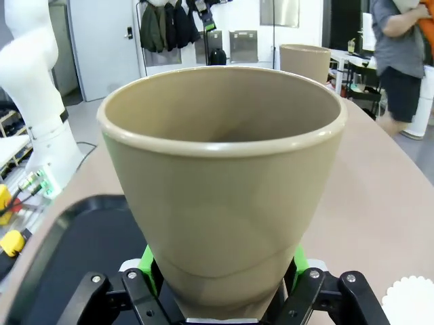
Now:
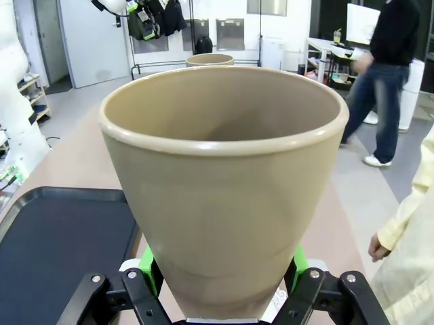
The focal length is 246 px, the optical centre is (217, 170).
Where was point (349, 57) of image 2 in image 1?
[366, 66]
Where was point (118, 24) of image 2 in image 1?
[130, 36]
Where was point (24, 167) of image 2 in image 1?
[52, 174]
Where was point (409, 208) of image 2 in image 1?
out of view
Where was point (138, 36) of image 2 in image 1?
[151, 48]
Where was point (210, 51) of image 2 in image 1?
[224, 63]
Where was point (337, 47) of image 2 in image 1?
[353, 57]
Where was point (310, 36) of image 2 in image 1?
[322, 47]
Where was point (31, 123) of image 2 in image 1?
[63, 121]
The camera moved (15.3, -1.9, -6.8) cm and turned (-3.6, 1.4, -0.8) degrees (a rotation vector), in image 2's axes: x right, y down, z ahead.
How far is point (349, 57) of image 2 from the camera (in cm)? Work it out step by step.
Match in image 1: (366, 66)
Lens distortion: too large to triangulate
Depth ≈ 208.3 cm
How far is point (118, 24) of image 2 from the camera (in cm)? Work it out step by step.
Match in image 1: (130, 36)
Lens distortion: too large to triangulate
Depth ≈ 319.4 cm
